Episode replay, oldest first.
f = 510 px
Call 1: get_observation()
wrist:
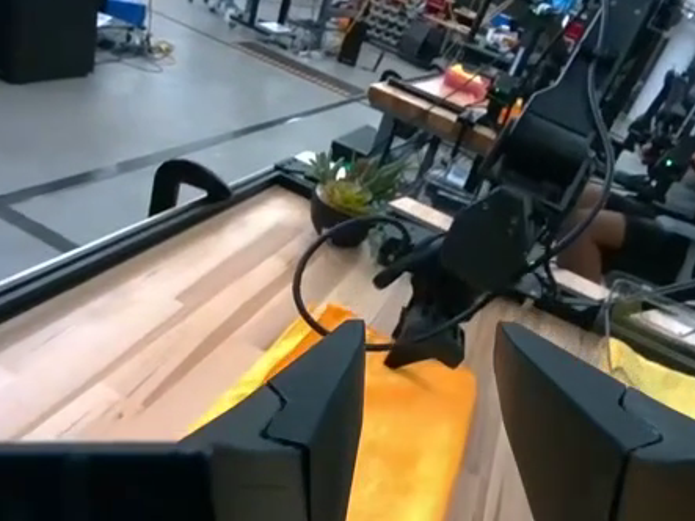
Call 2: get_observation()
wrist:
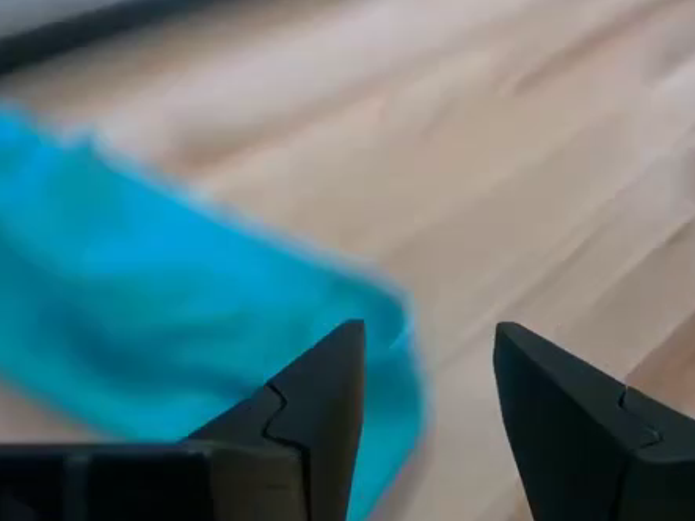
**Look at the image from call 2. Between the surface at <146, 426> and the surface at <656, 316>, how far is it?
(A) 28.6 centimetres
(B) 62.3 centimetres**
A

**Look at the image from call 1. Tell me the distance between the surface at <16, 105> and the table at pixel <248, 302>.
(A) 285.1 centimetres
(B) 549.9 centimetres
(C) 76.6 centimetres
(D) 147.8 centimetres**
A

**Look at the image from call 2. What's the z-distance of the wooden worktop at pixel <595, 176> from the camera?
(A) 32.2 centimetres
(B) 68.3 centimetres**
A

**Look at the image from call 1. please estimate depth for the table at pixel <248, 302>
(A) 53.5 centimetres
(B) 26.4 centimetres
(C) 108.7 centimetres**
A

